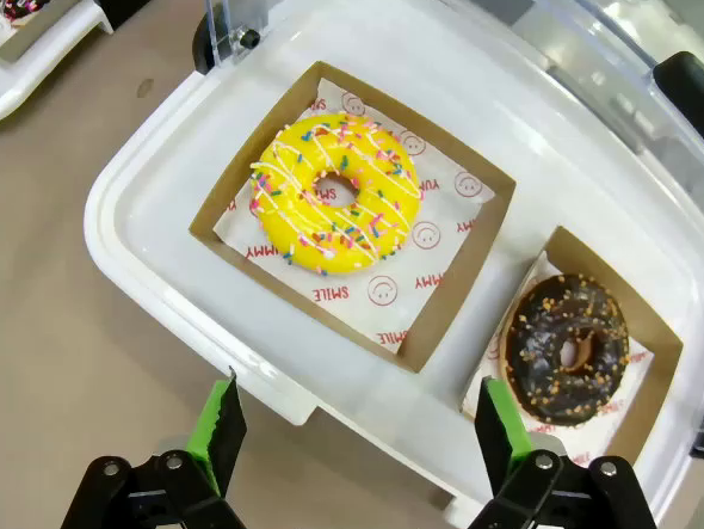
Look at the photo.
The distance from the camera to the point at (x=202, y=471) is 8.8cm.
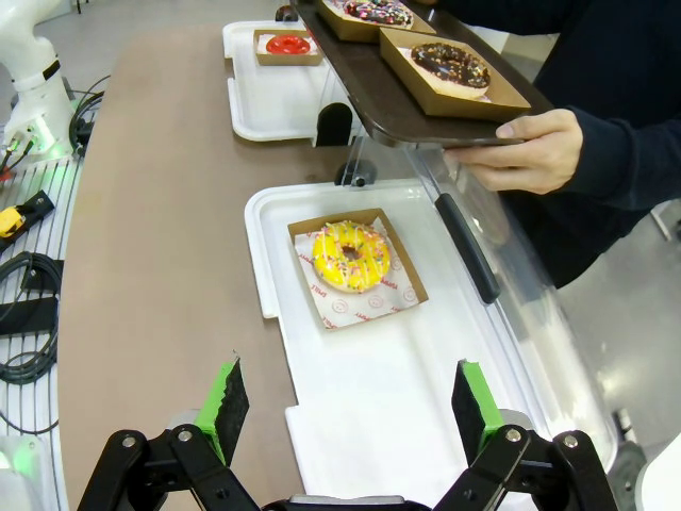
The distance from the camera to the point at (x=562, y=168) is 31.3cm.
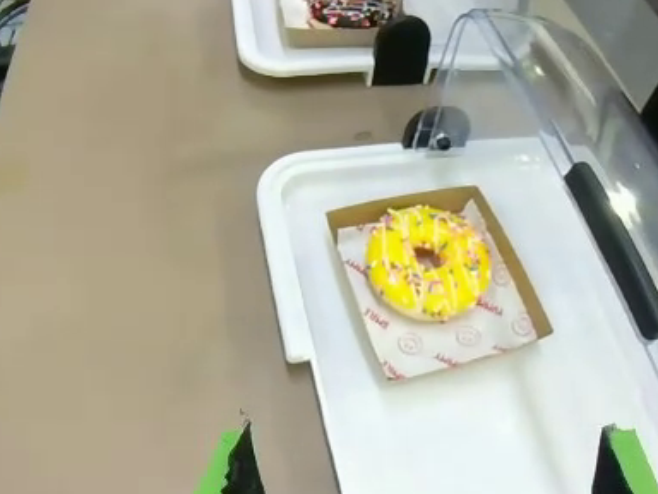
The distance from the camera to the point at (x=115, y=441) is 38.9cm.
